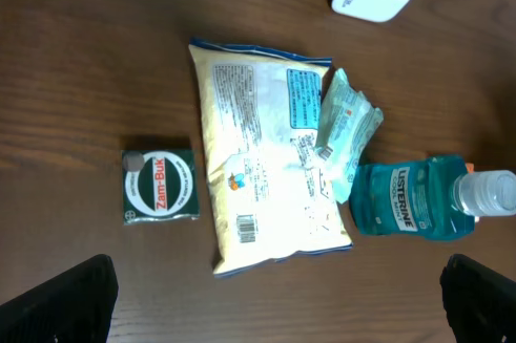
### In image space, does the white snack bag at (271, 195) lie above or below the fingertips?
Above

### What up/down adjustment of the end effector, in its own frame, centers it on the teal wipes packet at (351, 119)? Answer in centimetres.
5.3 cm down

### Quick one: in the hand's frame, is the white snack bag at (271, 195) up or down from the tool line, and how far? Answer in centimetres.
9.6 cm down

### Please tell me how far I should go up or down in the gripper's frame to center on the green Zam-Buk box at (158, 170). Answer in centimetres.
6.9 cm down

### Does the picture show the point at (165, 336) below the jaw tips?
Yes

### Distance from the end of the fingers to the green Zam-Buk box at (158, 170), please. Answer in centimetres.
22.2 cm

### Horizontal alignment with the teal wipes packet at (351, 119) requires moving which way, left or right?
Right

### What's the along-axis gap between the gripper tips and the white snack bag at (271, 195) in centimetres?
18.9 cm

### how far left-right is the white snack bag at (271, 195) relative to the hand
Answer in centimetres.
0.4 cm to the left

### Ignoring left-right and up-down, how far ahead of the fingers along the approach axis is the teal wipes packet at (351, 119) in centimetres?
27.0 cm

